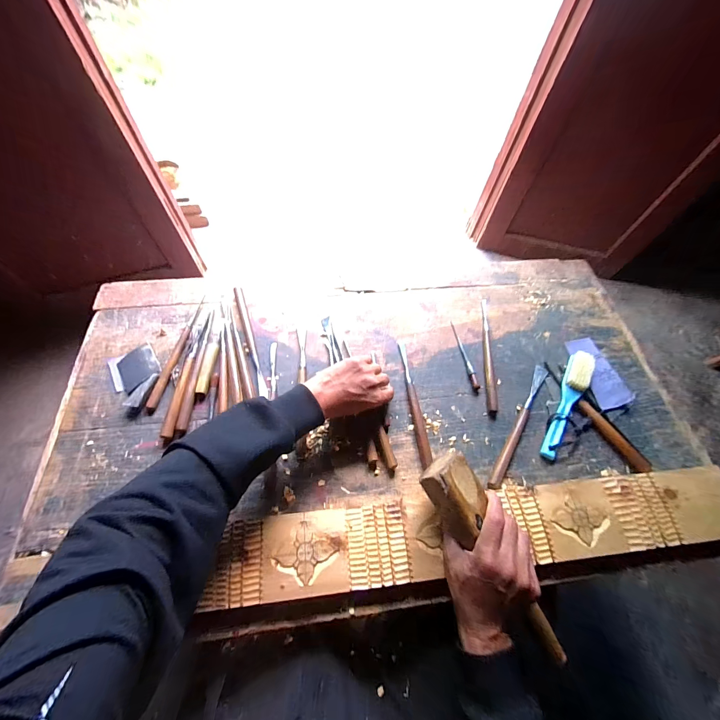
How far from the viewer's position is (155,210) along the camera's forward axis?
1007mm

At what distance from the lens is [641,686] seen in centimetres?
75.3

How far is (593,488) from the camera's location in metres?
0.472

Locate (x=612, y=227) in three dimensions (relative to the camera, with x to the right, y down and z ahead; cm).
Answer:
(103.2, -54.0, 125.2)

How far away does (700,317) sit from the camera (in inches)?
52.77

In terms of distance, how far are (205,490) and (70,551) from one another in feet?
0.345

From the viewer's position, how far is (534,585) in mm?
358

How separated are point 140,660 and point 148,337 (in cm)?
51.3

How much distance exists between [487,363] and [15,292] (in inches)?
61.98

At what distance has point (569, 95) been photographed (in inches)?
36.35

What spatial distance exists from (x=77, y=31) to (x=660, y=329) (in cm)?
209.7

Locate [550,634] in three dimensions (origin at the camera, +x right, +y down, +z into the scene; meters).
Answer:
(0.240, 0.346, 0.387)

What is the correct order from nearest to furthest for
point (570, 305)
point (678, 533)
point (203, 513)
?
point (203, 513) < point (678, 533) < point (570, 305)

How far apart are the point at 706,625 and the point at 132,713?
1340mm

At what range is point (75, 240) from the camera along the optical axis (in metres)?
1.029

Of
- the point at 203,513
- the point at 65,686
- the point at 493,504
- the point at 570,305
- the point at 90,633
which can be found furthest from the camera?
the point at 570,305

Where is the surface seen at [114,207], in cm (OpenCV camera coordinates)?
(-80.2, -49.8, 100.3)

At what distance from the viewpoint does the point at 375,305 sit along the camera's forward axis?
2.157 feet

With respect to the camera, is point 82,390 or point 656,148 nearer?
point 82,390

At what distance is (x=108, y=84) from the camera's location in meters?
0.759

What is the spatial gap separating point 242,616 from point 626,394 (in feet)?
2.511

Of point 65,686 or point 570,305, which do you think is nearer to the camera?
point 65,686

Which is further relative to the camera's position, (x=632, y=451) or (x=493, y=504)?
(x=632, y=451)
